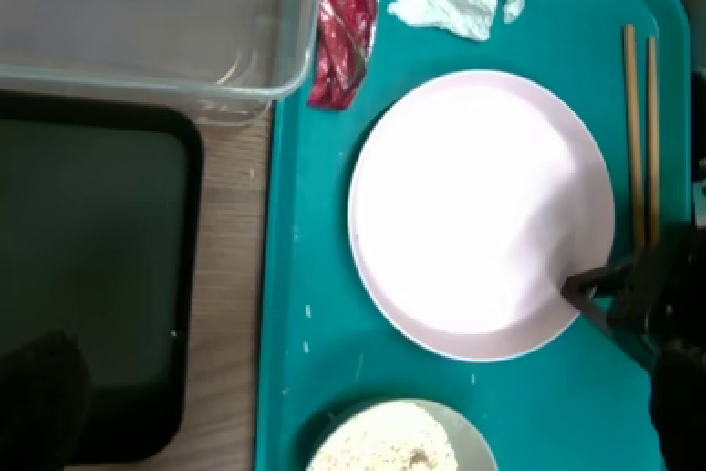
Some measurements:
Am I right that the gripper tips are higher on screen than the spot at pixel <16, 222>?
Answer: no
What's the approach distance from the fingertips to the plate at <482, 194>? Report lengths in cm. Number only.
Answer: 28
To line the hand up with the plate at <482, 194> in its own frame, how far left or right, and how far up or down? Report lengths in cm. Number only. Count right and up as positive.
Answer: [8, -13]
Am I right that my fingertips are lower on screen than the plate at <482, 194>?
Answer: yes
